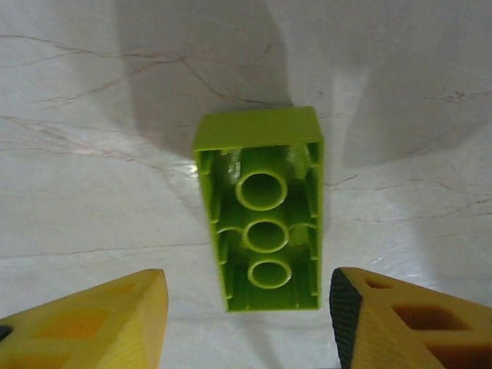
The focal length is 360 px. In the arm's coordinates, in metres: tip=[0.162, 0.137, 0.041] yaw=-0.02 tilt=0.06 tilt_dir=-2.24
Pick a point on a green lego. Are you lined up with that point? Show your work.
Green lego: at (266, 220)
Where the gripper would land: (250, 251)
Error right in the image ≈ 0.005 m
Error up in the image ≈ 0.012 m
Image right, in the arm's axes = (cos(yaw), sin(yaw)) = (cos(-0.02), sin(-0.02)) = (1.000, -0.020)
Image up, in the arm's axes = (-sin(yaw), cos(yaw)) = (0.020, 1.000)
Move = error right × image right + error up × image up = 0.005 × (1.000, -0.020) + 0.012 × (0.020, 1.000) = (0.005, 0.012) m
New position = tip + move = (0.162, 0.137) + (0.005, 0.012) = (0.167, 0.149) m
Distance to move = √(0.005² + 0.012²) = 0.013 m
Lined up (within 0.02 m)? 0.013 < 0.02, so yes
